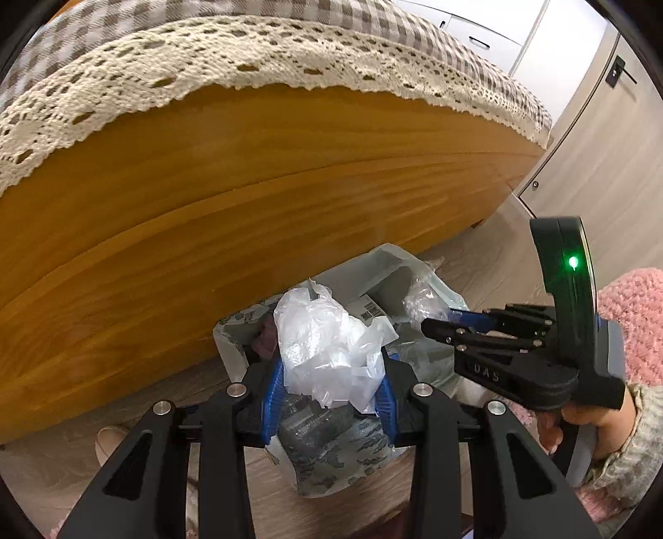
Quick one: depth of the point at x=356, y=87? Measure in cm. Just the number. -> 9.8
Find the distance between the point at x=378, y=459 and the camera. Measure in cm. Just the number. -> 20.2
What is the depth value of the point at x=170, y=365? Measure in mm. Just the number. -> 266
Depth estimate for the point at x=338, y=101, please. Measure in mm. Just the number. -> 104
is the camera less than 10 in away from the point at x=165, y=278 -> Yes
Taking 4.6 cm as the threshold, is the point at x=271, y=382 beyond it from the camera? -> Yes
